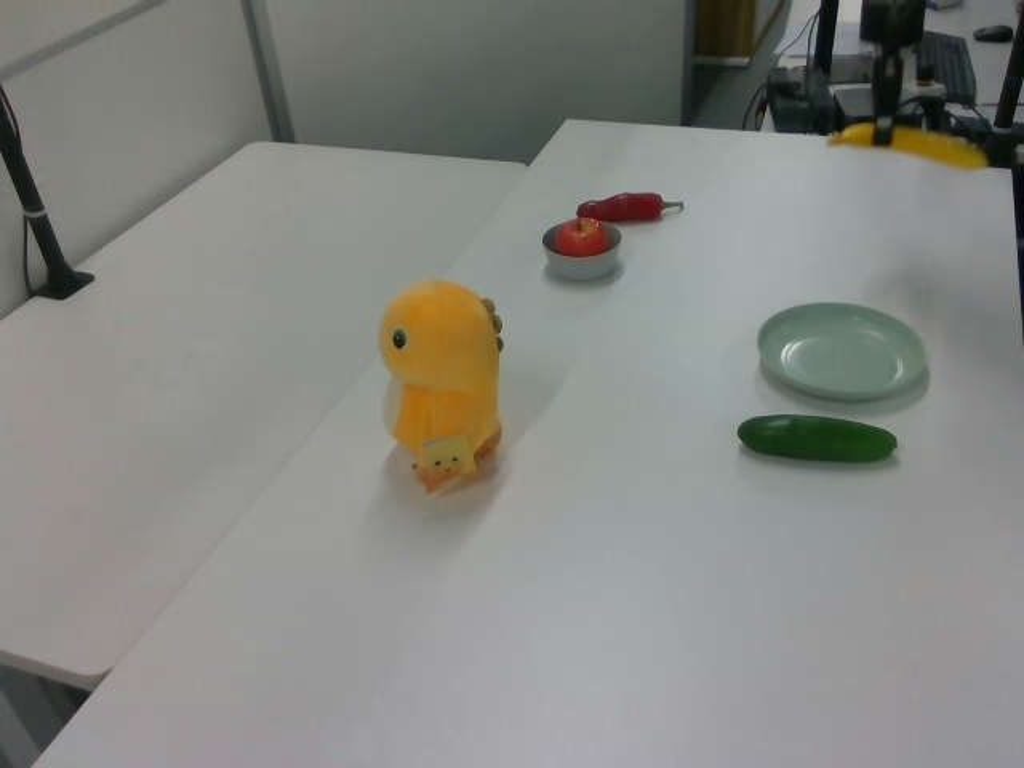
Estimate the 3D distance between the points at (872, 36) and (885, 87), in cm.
6.7
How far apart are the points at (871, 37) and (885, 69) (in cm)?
4.3
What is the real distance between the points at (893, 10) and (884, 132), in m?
0.150
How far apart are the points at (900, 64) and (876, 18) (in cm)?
6.7
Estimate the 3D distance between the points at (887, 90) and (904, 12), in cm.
9.1
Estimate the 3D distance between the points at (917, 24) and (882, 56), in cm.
5.2
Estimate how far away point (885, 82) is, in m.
1.183
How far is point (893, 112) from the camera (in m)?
1.211
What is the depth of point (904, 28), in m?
1.178
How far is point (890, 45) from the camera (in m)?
1.188
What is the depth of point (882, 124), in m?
1.239
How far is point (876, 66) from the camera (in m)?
1.219
